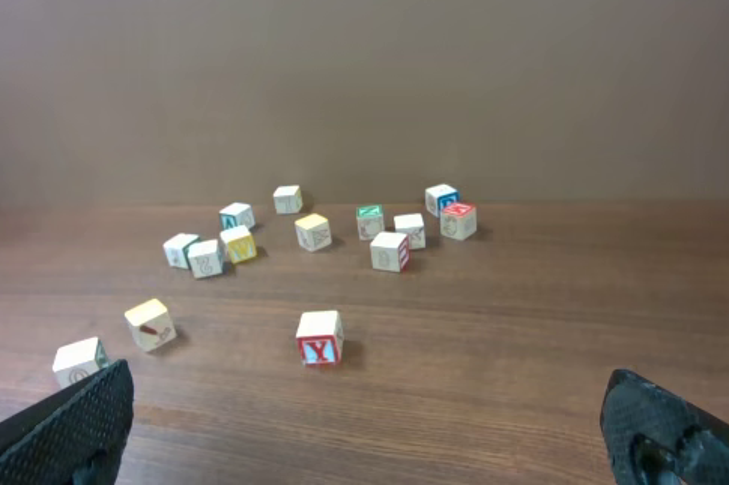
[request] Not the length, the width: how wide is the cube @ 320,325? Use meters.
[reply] 0.036
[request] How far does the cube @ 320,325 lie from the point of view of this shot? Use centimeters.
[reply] 38.4
